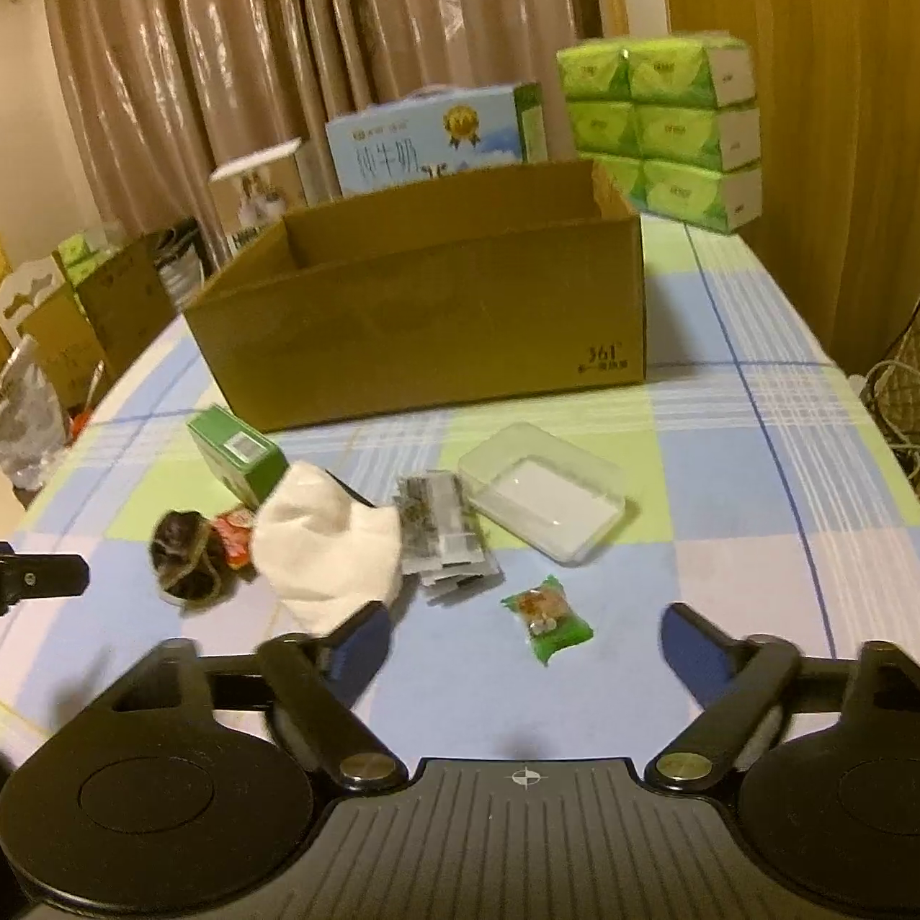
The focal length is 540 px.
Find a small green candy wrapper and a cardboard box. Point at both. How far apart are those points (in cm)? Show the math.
Small green candy wrapper: at (552, 625), depth ≈ 24.7 cm
Cardboard box: at (484, 284), depth ≈ 33.3 cm
Offset in the image plane ≈ 19.9 cm
Depth offset = 33.3 − 24.7 = 8.6 cm
Total distance = √(offset in the image plane² + depth offset²) = √(19.9² + 8.6²) = 21.7 cm
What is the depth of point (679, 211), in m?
0.619
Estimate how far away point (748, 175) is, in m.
0.557
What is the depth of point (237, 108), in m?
1.184
